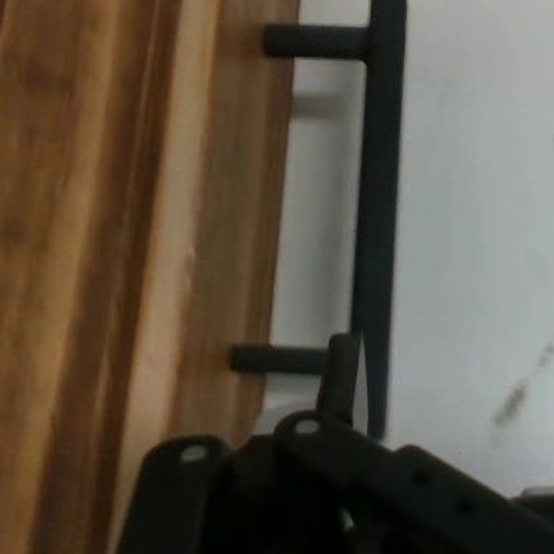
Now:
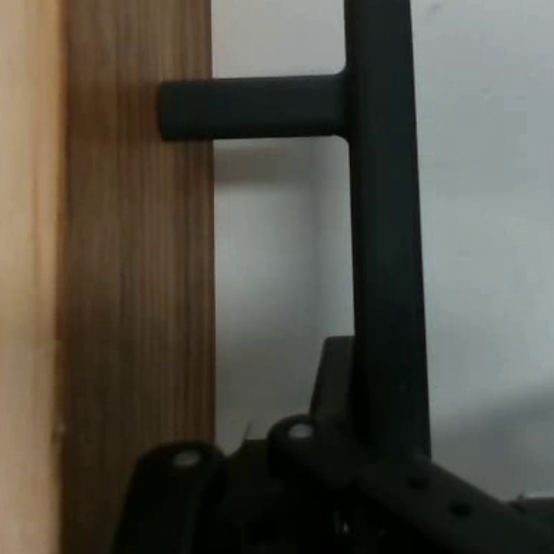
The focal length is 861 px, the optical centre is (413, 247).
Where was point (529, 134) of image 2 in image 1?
out of view
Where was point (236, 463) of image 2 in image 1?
on the gripper
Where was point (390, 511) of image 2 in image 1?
on the gripper
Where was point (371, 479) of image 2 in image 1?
on the gripper
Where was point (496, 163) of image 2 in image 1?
out of view
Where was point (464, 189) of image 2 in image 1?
out of view
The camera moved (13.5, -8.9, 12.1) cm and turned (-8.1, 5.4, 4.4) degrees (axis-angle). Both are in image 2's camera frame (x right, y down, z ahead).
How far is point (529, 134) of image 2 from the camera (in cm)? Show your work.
In image 1: out of view, so can't triangulate
Depth by eye ~ 23.9 cm
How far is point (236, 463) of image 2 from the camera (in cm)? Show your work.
In image 1: it moves with the camera, so can't triangulate
Depth by eye ~ 13.8 cm
